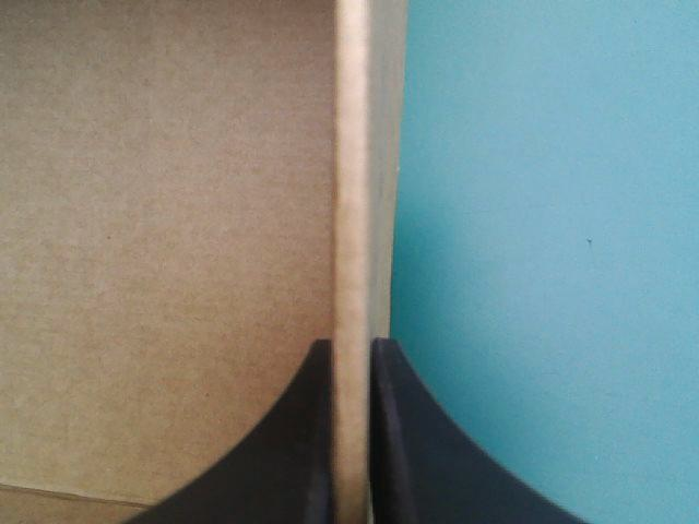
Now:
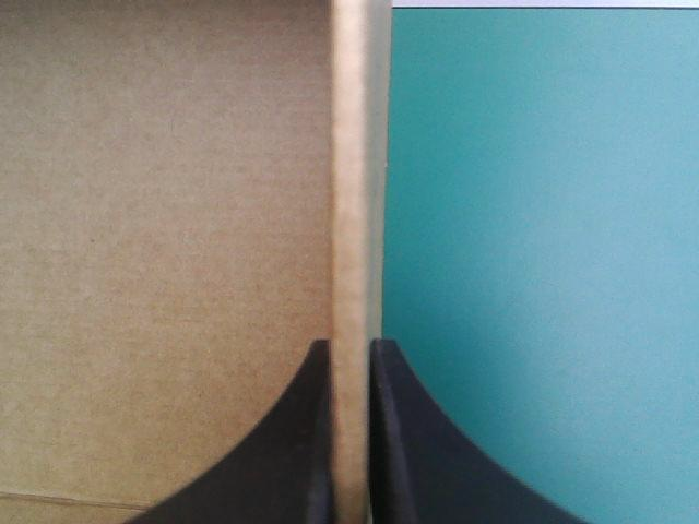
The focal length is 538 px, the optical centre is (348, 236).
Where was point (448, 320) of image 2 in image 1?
hidden
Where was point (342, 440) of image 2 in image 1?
moved
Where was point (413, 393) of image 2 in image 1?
on the gripper
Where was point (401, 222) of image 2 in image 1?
hidden
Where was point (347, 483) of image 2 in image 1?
moved
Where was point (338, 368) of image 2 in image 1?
moved
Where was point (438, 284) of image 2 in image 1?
hidden
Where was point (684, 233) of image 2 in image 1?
[474, 116]
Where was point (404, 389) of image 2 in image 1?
on the gripper
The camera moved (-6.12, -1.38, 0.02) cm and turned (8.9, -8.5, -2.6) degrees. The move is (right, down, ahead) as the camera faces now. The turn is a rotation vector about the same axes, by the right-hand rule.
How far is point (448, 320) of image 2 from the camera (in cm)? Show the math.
Match in image 1: hidden, so can't triangulate
Depth ≈ 31.0 cm
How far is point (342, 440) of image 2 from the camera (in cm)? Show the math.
Match in image 1: it moved, so can't triangulate
Depth ≈ 8.3 cm
